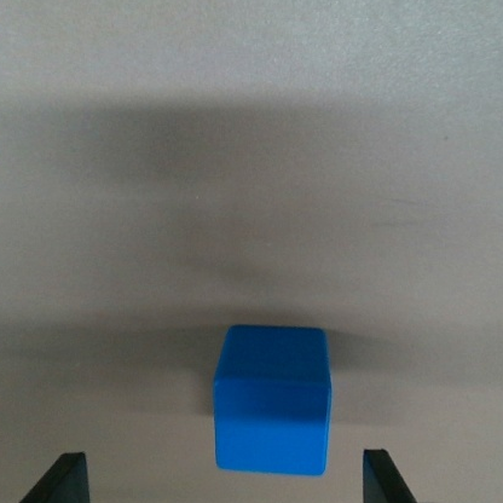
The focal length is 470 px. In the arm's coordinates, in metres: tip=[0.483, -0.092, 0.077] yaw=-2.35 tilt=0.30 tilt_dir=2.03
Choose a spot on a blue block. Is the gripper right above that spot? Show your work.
Blue block: pixel (271, 381)
Where the gripper would land: (238, 394)
Offset right in the image ≈ 0.013 m
Offset up in the image ≈ 0.006 m
Image right, in the arm's axes = (cos(yaw), sin(yaw)) = (cos(-2.35), sin(-2.35)) = (-0.703, -0.711)
Image up, in the arm's axes = (-sin(yaw), cos(yaw)) = (0.711, -0.703)
Move = offset right * image right + offset up * image up = 0.013 * (-0.703, -0.711) + 0.006 * (0.711, -0.703) = (-0.005, -0.013) m
Target = tip + move = (0.483, -0.092) + (-0.005, -0.013) = (0.478, -0.105) m
Length of the move = sqrt((-0.005)^2 + (-0.013)^2) = 0.014 m
Lined up (within 0.02 m)? 0.014 < 0.02, so yes
